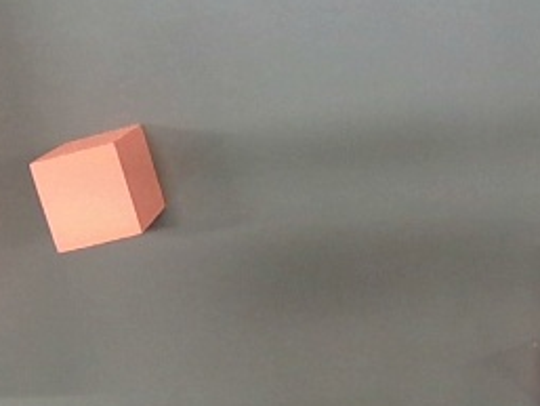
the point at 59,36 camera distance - 56.1 centimeters.
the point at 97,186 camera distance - 51.8 centimeters.
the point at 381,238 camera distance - 57.0 centimeters.
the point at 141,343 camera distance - 62.1 centimeters.
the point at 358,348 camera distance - 59.6 centimeters.
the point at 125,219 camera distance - 52.2 centimeters.
